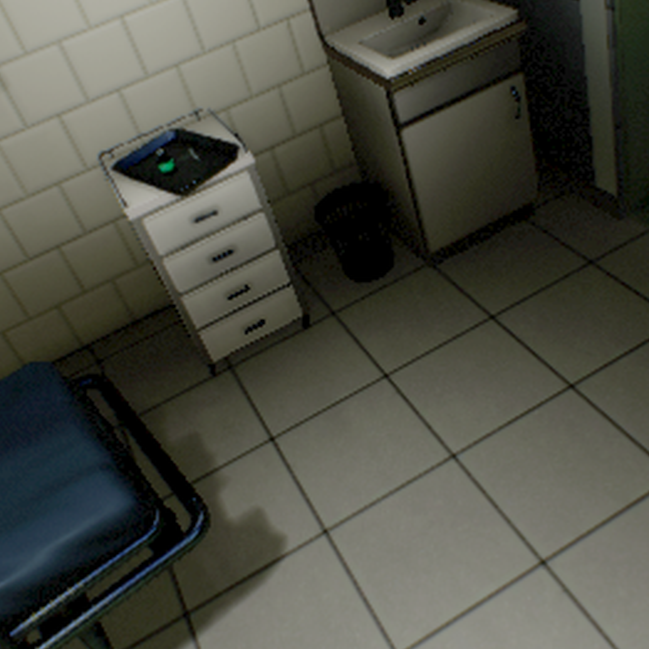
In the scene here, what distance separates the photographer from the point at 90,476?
76.2 inches

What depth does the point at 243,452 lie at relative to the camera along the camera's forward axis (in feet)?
9.91

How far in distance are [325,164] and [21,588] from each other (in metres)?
2.40

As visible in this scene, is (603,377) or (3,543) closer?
(3,543)

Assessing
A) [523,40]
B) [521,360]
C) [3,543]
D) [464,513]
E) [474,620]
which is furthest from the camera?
[523,40]

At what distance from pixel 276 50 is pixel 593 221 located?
157cm

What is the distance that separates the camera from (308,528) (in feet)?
8.77

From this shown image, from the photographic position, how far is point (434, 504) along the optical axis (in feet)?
8.53

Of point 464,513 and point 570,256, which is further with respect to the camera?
point 570,256

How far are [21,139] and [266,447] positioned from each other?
151 cm

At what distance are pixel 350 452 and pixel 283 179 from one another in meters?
1.38

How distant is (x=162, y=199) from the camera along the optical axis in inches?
113

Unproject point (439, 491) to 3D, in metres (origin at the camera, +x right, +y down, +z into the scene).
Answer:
(0.39, 0.55, 2.63)

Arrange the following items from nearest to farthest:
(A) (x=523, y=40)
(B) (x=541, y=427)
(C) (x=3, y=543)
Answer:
(C) (x=3, y=543) < (B) (x=541, y=427) < (A) (x=523, y=40)

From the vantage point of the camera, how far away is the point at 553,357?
293 cm

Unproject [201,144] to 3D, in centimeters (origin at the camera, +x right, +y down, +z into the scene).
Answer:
(-47, -70, 308)

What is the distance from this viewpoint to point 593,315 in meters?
3.03

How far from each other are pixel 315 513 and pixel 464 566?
55 cm

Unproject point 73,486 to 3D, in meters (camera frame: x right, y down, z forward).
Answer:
(-0.59, 0.38, 1.93)

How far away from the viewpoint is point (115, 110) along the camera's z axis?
3.16m

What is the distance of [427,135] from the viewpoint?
10.2ft

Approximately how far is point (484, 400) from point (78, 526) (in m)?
1.55

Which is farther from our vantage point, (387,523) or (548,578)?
(387,523)
